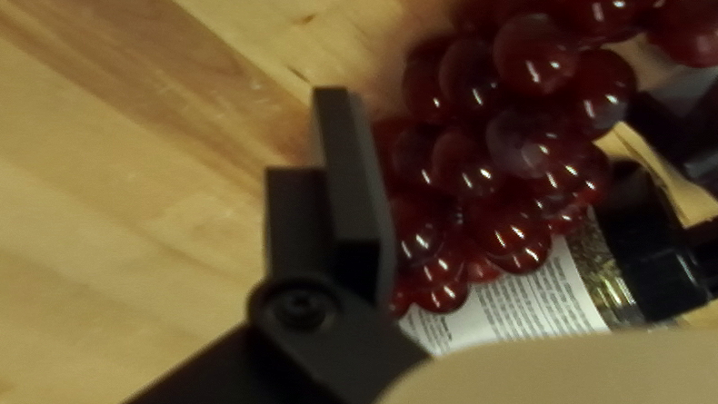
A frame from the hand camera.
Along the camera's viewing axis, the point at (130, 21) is 21 centimeters out.
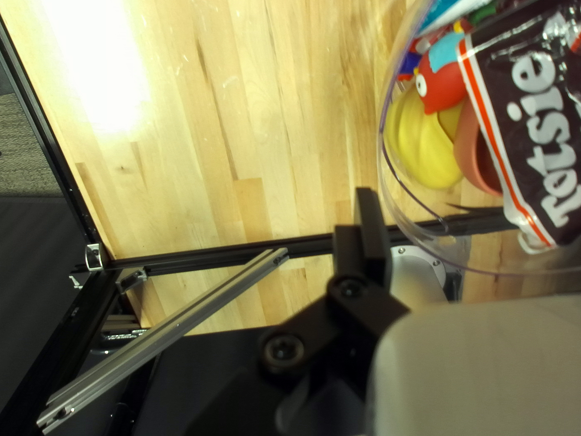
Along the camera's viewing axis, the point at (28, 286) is 114 centimeters out.
